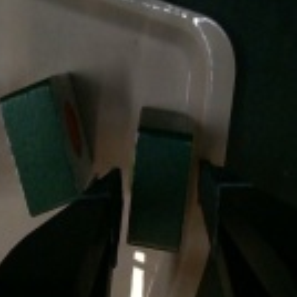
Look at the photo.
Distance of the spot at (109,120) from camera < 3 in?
no
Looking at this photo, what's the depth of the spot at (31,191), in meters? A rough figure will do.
It's about 0.13 m away.
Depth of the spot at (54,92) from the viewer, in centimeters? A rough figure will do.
I'd say 13 cm.
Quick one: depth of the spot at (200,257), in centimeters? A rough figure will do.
I'd say 16 cm.
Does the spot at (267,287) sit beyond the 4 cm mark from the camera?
yes
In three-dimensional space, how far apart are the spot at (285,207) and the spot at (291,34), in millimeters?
Approximately 75 mm.
